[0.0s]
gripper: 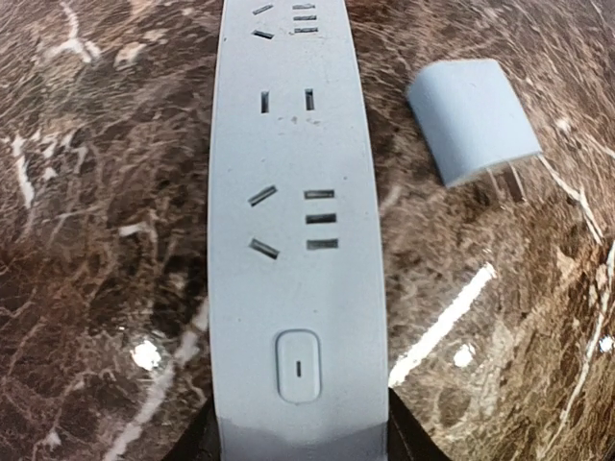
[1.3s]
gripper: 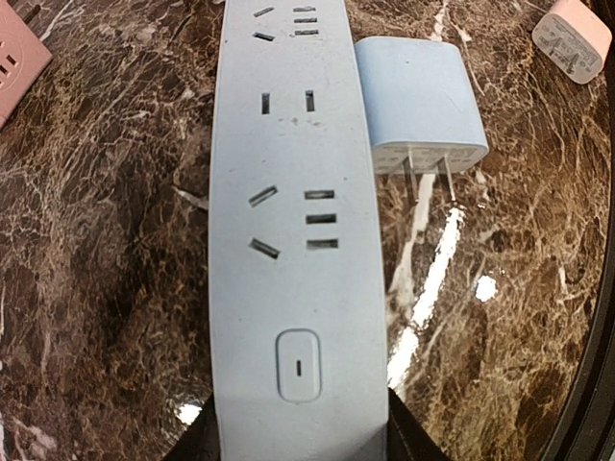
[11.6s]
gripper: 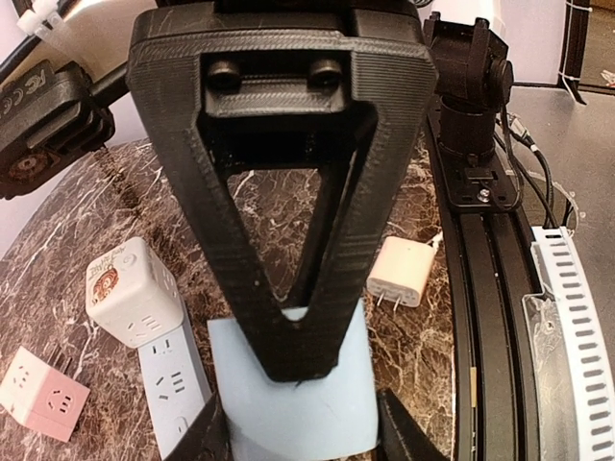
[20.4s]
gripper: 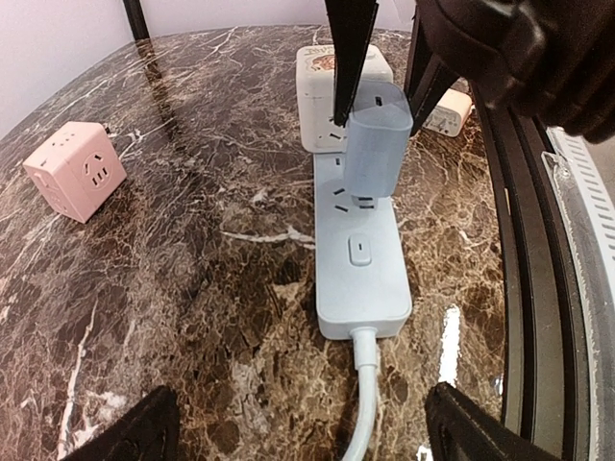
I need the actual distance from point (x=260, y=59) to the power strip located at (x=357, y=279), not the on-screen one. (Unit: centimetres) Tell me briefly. Around 38 centimeters.
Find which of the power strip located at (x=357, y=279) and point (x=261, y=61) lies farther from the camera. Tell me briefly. I think point (x=261, y=61).
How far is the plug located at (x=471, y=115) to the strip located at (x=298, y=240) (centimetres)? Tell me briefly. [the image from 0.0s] 7 centimeters
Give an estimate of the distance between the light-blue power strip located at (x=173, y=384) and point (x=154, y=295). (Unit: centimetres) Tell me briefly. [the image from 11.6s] Estimated: 7 centimeters.
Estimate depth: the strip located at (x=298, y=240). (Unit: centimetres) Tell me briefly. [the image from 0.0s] About 8 centimeters from the camera.
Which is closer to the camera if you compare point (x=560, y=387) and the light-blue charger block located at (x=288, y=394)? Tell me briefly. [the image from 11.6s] Looks like the light-blue charger block located at (x=288, y=394).
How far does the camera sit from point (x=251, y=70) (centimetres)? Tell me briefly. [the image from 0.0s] 9 centimeters from the camera.
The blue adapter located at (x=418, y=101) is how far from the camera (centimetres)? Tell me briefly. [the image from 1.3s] About 9 centimeters from the camera.
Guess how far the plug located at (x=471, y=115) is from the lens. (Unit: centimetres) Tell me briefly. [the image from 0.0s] It's 10 centimeters away.
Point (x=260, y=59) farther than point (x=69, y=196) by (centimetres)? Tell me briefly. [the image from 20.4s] By about 21 centimeters.
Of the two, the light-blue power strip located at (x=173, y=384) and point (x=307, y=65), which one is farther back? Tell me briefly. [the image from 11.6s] It would be the light-blue power strip located at (x=173, y=384).
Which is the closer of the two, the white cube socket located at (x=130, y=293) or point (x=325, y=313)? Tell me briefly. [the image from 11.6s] That's point (x=325, y=313).
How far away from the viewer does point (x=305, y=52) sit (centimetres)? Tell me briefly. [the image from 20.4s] I'd estimate 19 centimeters.
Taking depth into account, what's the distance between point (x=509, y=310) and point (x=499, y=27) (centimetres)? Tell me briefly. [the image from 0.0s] Best guess: 16 centimeters.
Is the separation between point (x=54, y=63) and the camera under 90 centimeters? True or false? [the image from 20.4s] true
